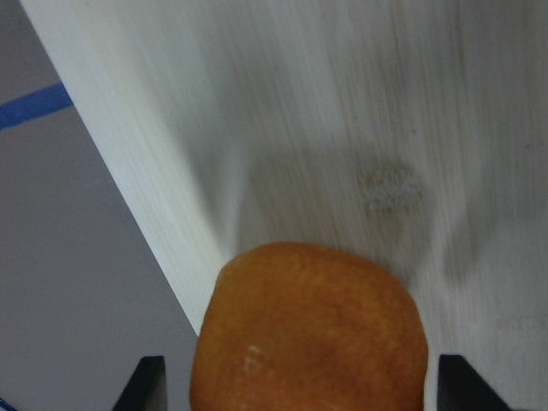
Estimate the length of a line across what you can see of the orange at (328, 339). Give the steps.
True size ≈ 6.9 cm
Edges: (198, 339), (426, 339)
Size in pixels = 426 - 198 = 228 px
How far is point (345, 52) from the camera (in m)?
0.130
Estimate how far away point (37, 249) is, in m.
0.226
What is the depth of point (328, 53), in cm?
13.1
